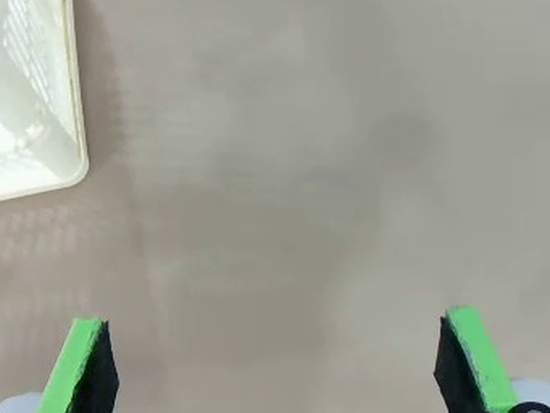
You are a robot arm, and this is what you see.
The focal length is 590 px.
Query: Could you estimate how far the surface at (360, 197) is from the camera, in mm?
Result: Approx. 398 mm.
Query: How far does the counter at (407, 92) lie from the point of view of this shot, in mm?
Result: Approx. 418 mm.
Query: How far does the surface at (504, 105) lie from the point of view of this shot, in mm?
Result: Approx. 417 mm.
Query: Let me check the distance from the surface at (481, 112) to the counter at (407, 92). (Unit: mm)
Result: Approx. 59 mm.
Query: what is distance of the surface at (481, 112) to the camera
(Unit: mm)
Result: Approx. 415 mm.
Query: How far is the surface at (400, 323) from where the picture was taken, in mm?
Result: Approx. 377 mm.
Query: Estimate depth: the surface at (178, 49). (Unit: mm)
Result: Approx. 424 mm.
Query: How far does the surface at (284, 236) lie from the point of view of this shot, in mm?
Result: Approx. 391 mm.
